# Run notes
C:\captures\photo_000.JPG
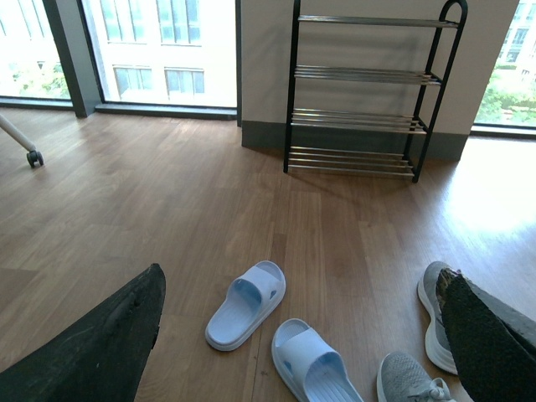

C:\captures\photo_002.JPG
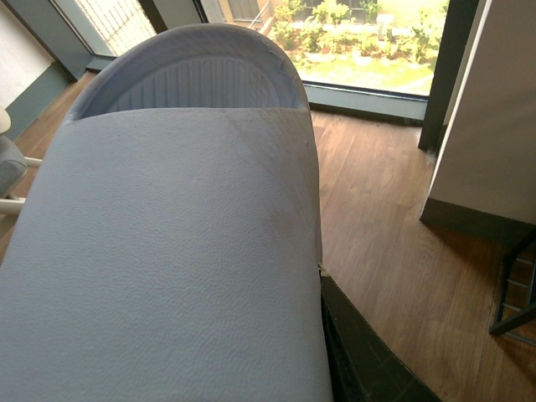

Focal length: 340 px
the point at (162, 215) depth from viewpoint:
6.4 centimetres
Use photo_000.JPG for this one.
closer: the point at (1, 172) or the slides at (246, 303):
the slides at (246, 303)
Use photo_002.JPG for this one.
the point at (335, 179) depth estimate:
94.3 centimetres
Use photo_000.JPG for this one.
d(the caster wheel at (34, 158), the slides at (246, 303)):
112.5 centimetres
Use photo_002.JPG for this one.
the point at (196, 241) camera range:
6.3 centimetres
